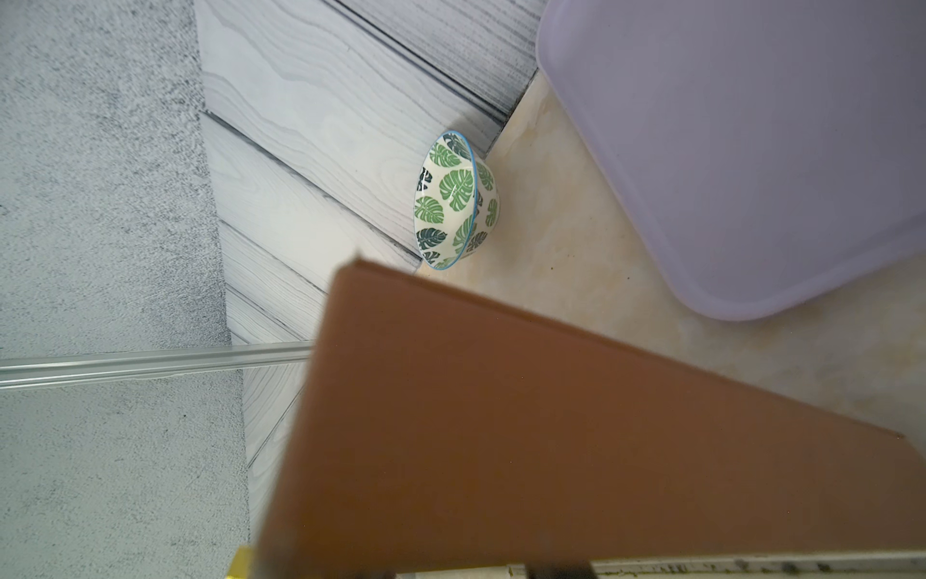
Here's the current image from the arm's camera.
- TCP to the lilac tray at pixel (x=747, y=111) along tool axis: 13 cm
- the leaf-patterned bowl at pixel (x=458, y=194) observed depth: 35 cm
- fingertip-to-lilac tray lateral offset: right 15 cm
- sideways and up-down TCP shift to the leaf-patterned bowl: left 0 cm, then up 3 cm
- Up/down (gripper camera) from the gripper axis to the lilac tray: up
